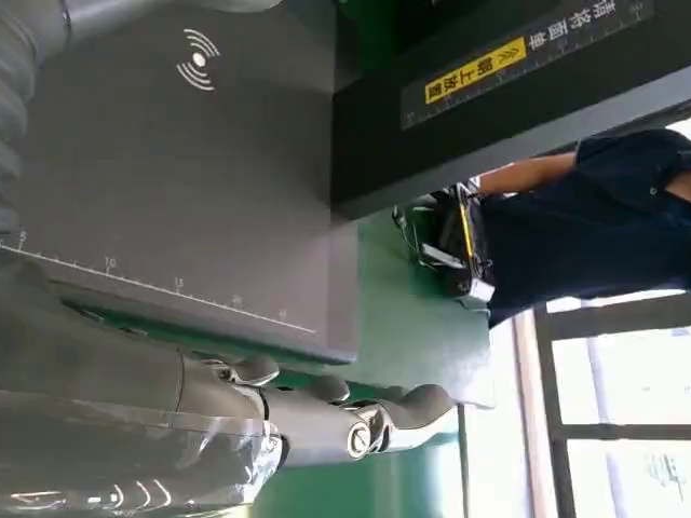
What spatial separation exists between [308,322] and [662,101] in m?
0.318

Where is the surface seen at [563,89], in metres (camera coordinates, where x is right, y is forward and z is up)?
(0.163, 0.355, 0.128)

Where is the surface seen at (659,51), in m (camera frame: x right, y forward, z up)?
(0.209, 0.316, 0.139)

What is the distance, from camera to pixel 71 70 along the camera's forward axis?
0.293 meters

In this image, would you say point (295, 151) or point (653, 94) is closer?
point (653, 94)

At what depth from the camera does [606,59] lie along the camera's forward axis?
13.31 inches

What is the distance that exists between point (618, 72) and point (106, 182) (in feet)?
1.167

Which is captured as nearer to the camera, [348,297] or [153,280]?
[153,280]

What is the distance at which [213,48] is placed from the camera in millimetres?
412

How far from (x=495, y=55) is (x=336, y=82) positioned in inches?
8.69

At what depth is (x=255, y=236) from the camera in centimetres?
39.7

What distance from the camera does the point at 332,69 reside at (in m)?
0.572

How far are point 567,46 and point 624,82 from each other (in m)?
0.058

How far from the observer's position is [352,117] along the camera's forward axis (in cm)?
51.3

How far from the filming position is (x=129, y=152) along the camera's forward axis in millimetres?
315

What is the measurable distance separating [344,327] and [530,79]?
273mm

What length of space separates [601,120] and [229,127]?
0.968ft

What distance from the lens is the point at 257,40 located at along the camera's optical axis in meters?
0.469

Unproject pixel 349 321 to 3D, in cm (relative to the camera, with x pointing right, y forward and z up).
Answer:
(0.3, 47.3, -6.3)

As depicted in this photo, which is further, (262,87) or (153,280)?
(262,87)

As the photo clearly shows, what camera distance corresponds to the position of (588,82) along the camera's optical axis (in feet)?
1.123
